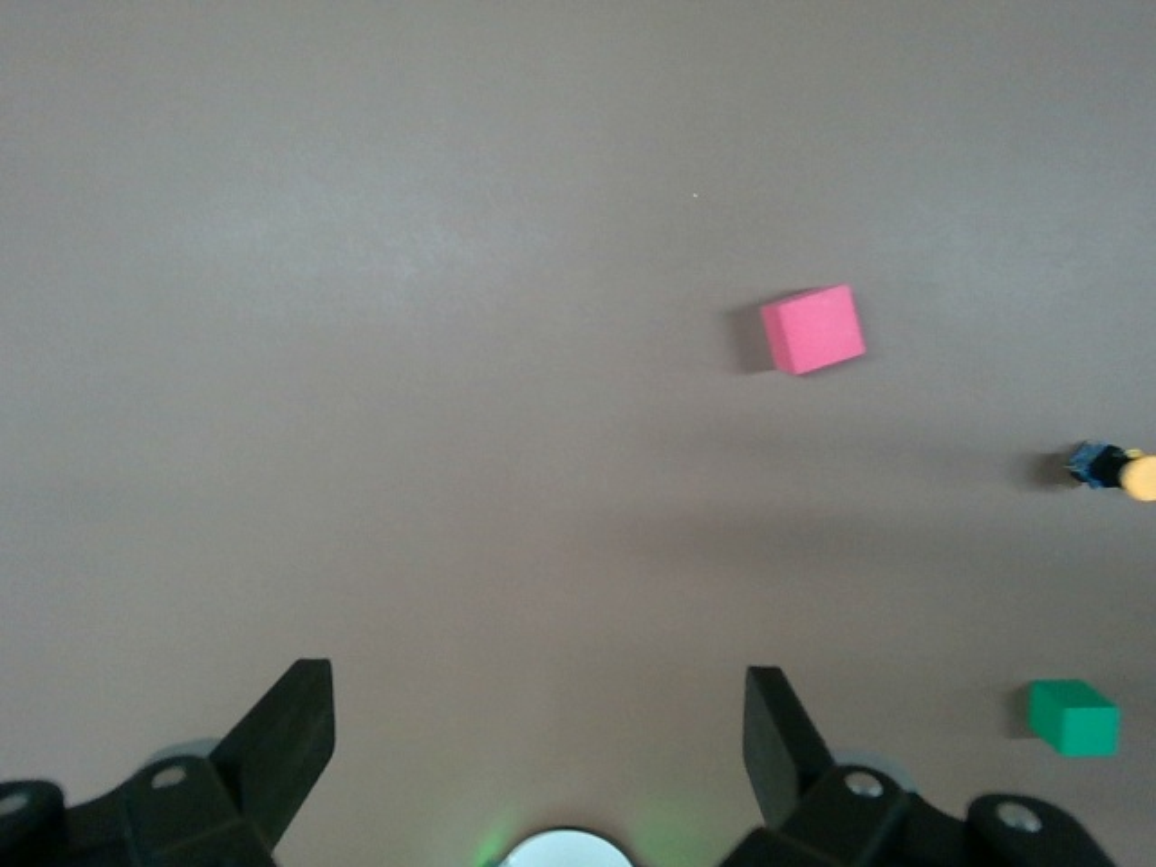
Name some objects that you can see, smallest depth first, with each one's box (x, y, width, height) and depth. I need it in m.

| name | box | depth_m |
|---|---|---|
| pink cube | [760, 284, 105, 92] | 0.572 |
| small toy figure | [1066, 441, 90, 61] | 0.612 |
| green cube | [1028, 681, 92, 76] | 0.645 |

